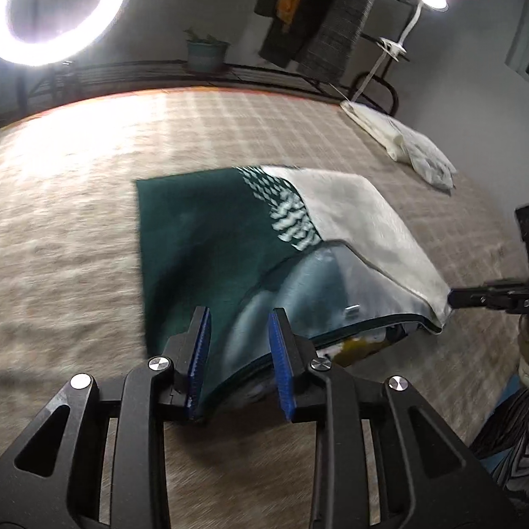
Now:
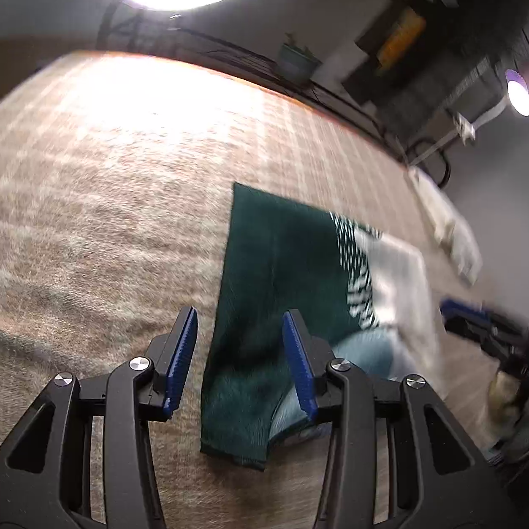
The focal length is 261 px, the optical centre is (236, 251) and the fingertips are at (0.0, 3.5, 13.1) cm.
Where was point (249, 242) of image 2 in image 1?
[160, 227]
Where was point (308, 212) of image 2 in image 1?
[213, 175]
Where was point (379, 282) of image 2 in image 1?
[313, 204]
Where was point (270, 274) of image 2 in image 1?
[186, 246]
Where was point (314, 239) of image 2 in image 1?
[225, 195]
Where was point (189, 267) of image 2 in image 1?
[111, 268]
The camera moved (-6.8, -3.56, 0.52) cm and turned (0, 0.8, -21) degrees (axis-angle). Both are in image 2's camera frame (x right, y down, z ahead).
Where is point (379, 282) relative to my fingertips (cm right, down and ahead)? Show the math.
In image 1: (313, 204)
Lens distortion: too large to triangulate
Depth by eye ≈ 23.6 cm
Right of the camera ≈ 14.5 cm
Down from the camera ≈ 3.1 cm
From the fingertips = (right, down, depth) - fingertips = (14.5, 3.1, 23.6) - (0.0, 3.5, 13.1) = (14.5, -0.4, 10.5) cm
Would closing now pinch that exact spot? no
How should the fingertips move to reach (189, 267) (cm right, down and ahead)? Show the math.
In image 1: (111, 268)
Lens distortion: too large to triangulate
Depth by eye ≈ 18.9 cm
Right of the camera = (x - centre x) × depth / focal length = (189 - 236) × 18.9 / 261 = -3.4 cm
Down from the camera = (y - centre y) × depth / focal length = (267 - 251) × 18.9 / 261 = 1.2 cm
From the fingertips = (right, down, depth) - fingertips = (-3.4, 1.2, 18.9) - (0.0, 3.5, 13.1) = (-3.4, -2.3, 5.8) cm
Would closing now pinch that exact spot? no
